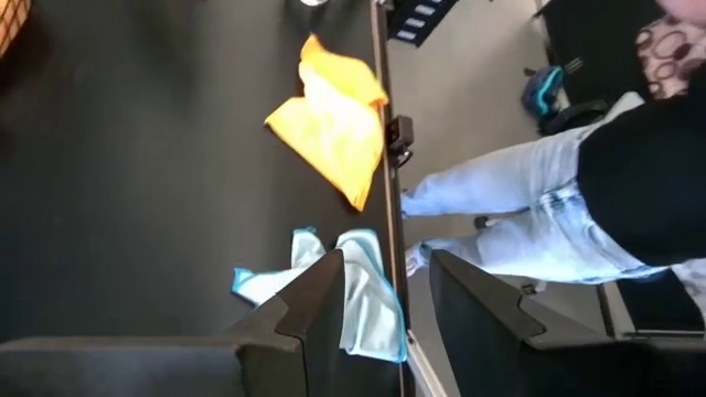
### Suppose you drive the end effector forward by 15 centimetres. Would you still come up short of the blue-grey cloth near <373, 332>? Reply YES or NO.
YES

